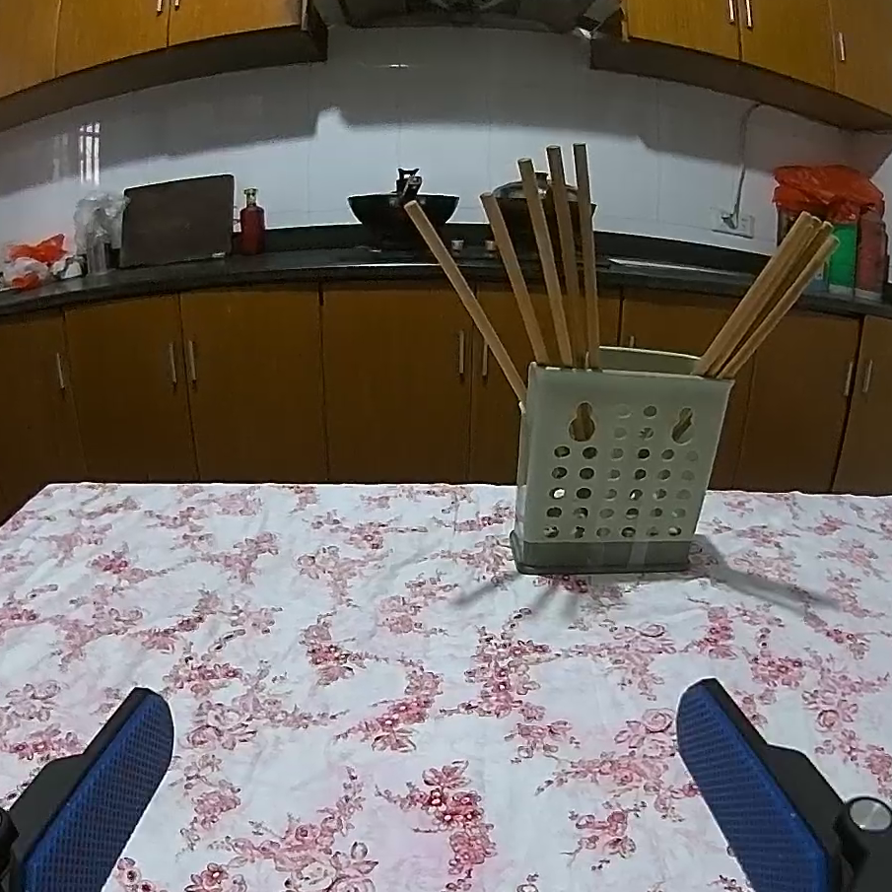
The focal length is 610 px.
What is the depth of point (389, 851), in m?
0.218
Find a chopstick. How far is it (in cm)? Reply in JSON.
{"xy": [534, 330], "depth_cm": 32.6}
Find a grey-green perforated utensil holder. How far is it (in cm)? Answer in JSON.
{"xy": [616, 442], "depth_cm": 36.6}
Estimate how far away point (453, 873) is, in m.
0.208
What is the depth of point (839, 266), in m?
1.634
